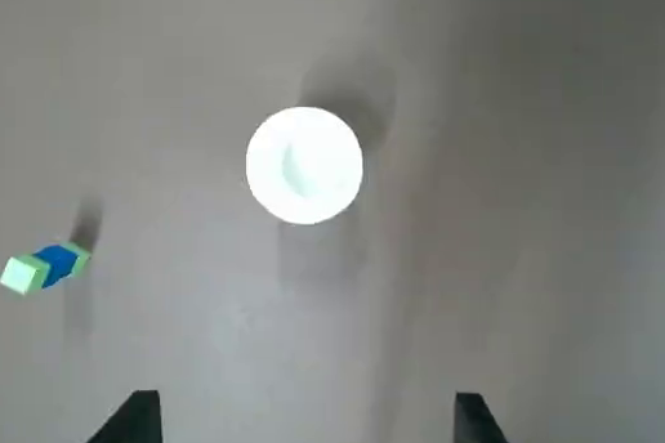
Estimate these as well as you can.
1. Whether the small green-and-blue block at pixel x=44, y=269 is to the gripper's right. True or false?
false
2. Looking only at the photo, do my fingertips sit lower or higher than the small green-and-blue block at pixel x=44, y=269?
lower
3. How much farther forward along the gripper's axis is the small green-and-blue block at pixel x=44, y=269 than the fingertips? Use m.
0.21 m
